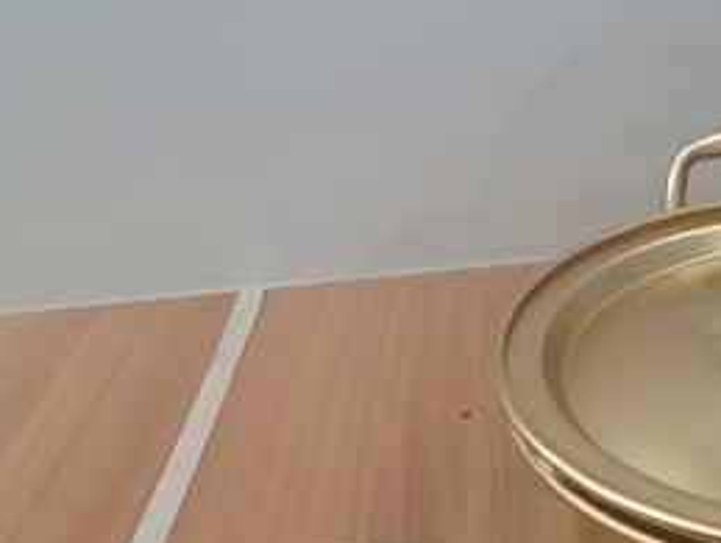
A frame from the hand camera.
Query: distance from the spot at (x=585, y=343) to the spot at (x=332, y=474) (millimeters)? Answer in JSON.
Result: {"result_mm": 119}
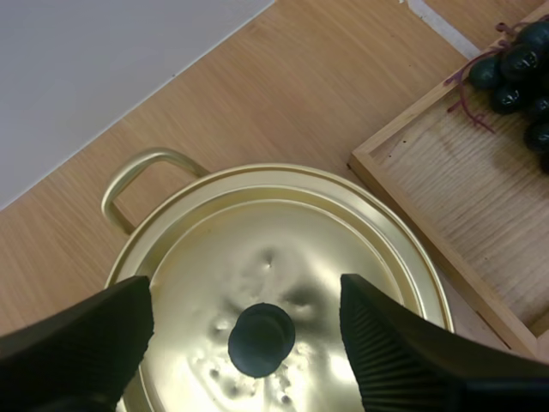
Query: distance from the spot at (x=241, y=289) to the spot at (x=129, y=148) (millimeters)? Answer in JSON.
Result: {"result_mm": 171}
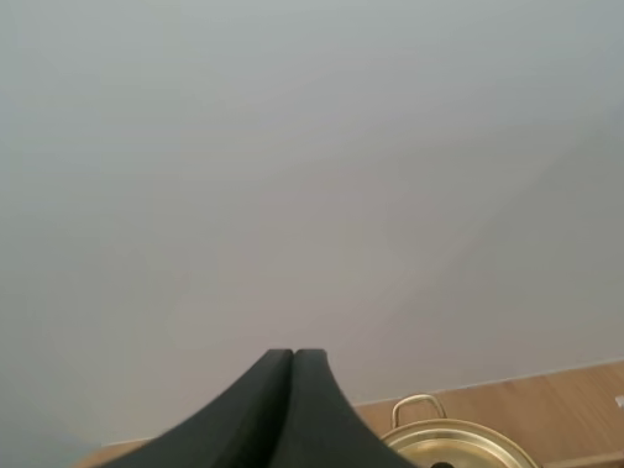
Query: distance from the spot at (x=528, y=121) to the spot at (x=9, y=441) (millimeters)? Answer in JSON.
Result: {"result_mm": 724}
